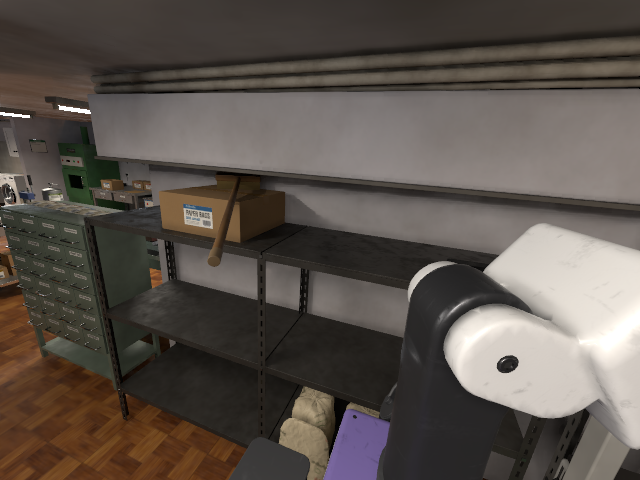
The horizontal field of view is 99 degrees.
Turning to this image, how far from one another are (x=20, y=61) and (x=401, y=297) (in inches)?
83.74

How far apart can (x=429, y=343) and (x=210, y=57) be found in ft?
4.118

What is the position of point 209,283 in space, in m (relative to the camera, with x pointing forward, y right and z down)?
(1.869, -0.749, 0.295)

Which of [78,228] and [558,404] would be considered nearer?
[558,404]

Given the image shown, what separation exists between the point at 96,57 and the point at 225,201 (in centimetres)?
80.4

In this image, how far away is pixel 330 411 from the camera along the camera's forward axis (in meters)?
1.258

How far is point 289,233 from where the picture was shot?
131.0 centimetres

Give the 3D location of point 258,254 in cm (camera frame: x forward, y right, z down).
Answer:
(105.2, -23.5, 5.5)

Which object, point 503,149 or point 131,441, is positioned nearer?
point 503,149

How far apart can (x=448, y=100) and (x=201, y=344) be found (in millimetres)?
1415

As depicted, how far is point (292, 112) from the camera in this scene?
105.4 centimetres

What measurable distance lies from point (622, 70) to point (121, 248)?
237.1 centimetres

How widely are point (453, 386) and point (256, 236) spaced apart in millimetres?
1146

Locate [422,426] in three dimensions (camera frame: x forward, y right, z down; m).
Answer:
(0.156, 0.058, 0.105)

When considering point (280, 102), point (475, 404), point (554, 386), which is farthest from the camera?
point (280, 102)

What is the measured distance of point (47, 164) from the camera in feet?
16.590

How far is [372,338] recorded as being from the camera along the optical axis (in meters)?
1.428

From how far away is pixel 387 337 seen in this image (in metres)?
1.444

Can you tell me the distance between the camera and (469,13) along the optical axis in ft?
2.036

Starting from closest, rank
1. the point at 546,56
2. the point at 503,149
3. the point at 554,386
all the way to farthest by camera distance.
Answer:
1. the point at 554,386
2. the point at 546,56
3. the point at 503,149

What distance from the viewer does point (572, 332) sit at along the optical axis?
12.5 cm

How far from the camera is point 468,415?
15.3 cm

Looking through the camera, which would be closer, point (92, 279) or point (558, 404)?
point (558, 404)
